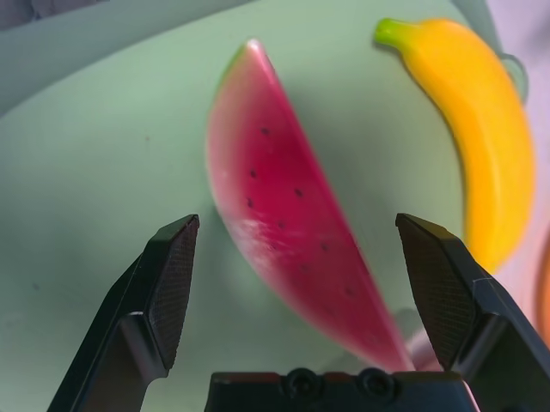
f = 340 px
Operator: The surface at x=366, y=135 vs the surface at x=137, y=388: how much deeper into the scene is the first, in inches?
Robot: approx. 3.9 inches
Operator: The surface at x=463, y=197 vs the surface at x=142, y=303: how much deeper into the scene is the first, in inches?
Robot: approx. 4.7 inches
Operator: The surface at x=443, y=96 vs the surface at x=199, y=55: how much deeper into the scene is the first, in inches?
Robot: approx. 1.1 inches
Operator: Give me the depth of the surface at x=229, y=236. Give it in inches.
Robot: approx. 6.2 inches
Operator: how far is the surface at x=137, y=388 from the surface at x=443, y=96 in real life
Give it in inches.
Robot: approx. 7.4 inches
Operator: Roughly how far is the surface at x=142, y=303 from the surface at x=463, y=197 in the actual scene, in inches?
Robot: approx. 7.5 inches
